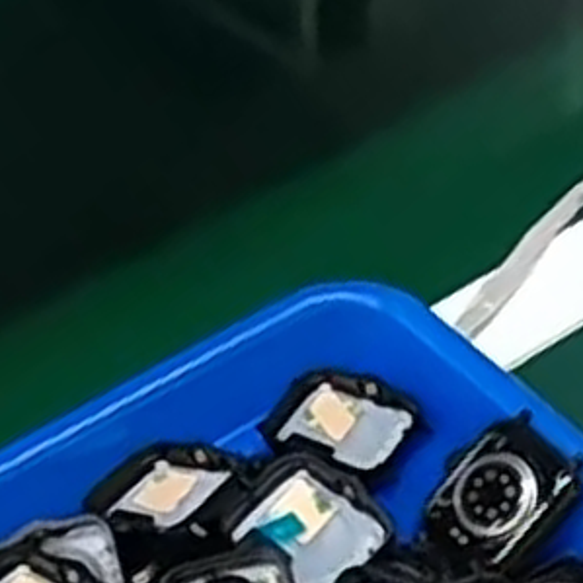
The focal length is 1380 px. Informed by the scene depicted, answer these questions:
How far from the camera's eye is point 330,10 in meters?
2.02

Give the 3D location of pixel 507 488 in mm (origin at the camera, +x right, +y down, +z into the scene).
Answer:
(60, 55, 378)

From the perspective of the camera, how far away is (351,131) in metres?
2.08

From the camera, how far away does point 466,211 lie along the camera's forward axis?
3.782 ft

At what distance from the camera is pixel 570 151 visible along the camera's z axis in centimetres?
110.7

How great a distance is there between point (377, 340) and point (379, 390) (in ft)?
0.05

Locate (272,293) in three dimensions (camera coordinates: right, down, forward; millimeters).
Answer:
(-17, 2, 1189)

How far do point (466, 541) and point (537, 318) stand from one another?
0.24m

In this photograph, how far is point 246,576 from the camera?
36.2 centimetres

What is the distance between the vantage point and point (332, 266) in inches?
47.00

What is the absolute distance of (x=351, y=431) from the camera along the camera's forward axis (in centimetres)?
42.4

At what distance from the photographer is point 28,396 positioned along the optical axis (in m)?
1.25

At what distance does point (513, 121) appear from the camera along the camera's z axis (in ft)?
3.65

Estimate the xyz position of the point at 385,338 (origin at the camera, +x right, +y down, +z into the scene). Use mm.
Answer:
(29, 15, 430)
